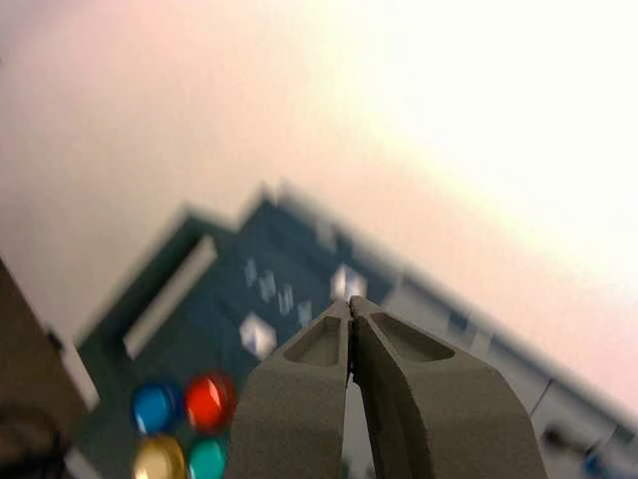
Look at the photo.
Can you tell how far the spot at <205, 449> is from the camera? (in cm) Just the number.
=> 23.5
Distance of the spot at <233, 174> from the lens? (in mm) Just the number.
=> 383
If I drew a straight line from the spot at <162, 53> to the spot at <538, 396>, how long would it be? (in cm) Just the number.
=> 44.2
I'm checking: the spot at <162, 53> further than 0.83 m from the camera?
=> No
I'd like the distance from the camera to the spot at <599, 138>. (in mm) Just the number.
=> 344
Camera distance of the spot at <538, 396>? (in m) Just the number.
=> 0.226
